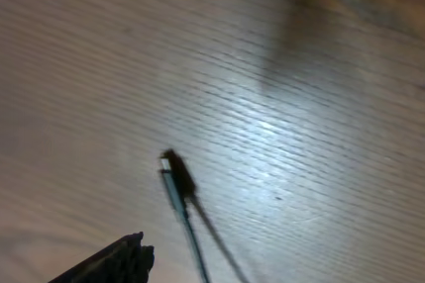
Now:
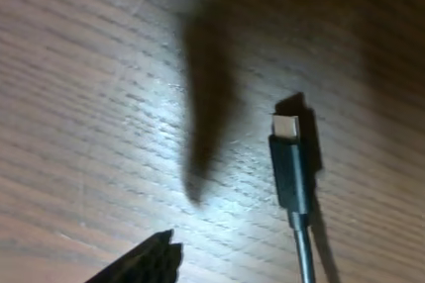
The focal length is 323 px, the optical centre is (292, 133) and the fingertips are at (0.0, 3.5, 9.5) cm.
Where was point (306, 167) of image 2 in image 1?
[180, 188]
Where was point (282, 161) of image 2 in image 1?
[165, 184]
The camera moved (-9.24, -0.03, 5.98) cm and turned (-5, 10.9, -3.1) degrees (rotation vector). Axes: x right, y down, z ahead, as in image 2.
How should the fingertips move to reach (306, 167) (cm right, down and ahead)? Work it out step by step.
Same point in image 1: (180, 188)
Lens distortion: small
Without the rotation = (180, 188) rotated by (5, -10.9, 3.1) degrees = (105, 155)
Shift in x = 105 - 306 = -201 px
Pixels from centre = 105 - 292 = -187 px
Depth = (focal length * move right - pixels from centre * move ahead) / shift = (323 * (-9.24) - (-187) * 5.98) / (-201) = (-2984.52 - (-1118.26)) / (-201) = -1866.26 / (-201) = 9.3 cm
Right of the camera = (x - centre x) * depth / focal length = (306 - 292) * 9.3 / 323 = 0.4 cm
Down from the camera = (y - centre y) * depth / focal length = (167 - 133) * 9.3 / 323 = 1.0 cm
Offset = (right, down, depth) - fingertips = (0.4, 1.0, 9.3) - (0.0, 3.5, 9.5) = (0.4, -2.5, -0.2) cm
Between the fingers? no
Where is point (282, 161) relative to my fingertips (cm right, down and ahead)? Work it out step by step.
Same point in image 1: (165, 184)
Lens distortion: small
Without the rotation = (165, 184) rotated by (5, -10.9, 3.1) degrees = (87, 150)
Shift in x = 87 - 282 = -195 px
Pixels from centre = 87 - 292 = -205 px
Depth = (focal length * move right - pixels from centre * move ahead) / shift = (323 * (-9.24) - (-205) * 5.98) / (-195) = (-2984.52 - (-1225.9)) / (-195) = -1758.62 / (-195) = 9.0 cm
Right of the camera = (x - centre x) * depth / focal length = (282 - 292) * 9.0 / 323 = -0.3 cm
Down from the camera = (y - centre y) * depth / focal length = (161 - 133) * 9.0 / 323 = 0.8 cm
Offset = (right, down, depth) - fingertips = (-0.3, 0.8, 9.0) - (0.0, 3.5, 9.5) = (-0.3, -2.7, -0.5) cm
Between the fingers? no
